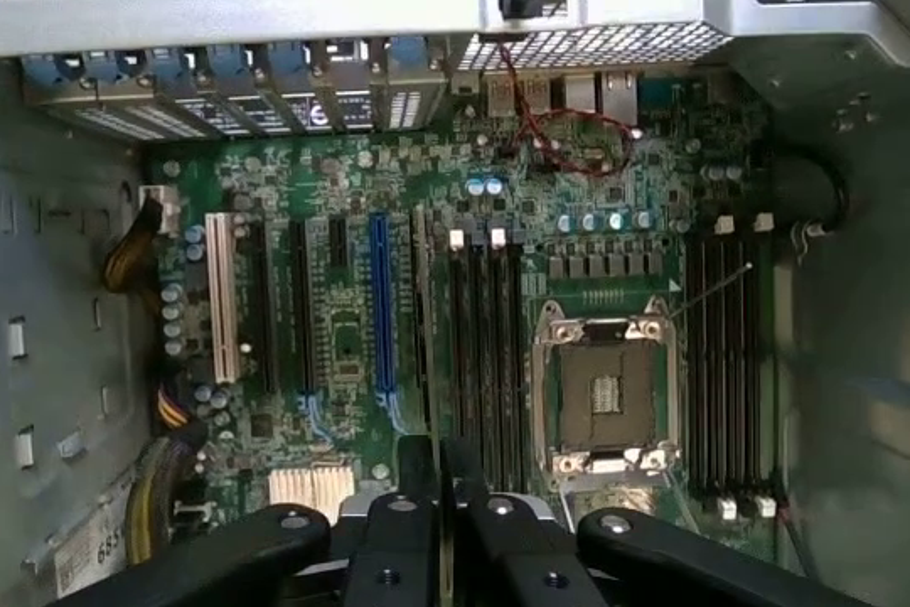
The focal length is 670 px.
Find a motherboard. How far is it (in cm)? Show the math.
Location: (551, 300)
Opposite edges: (162, 320), (772, 315)
Apparent size = sqrt((772 - 162)^2 + (320 - 315)^2) = 610 px
Physical size: about 32.2 cm
Distance from the camera = focal length * physical size / apparent size = 670 * 32.2 / 610 = 35.4 cm
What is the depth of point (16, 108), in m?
0.23
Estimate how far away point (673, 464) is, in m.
0.35
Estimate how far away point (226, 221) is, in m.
0.34
